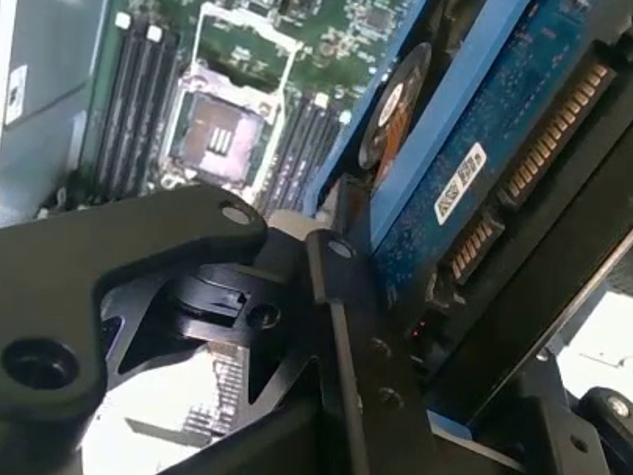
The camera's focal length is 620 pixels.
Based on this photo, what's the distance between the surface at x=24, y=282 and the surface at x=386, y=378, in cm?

4.8 cm.

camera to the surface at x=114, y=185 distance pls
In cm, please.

49.9 cm.

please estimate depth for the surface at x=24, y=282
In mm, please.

78 mm.

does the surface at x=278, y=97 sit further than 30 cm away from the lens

Yes.

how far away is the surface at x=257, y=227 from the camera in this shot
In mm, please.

109 mm.

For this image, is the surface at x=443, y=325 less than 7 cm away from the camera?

No.

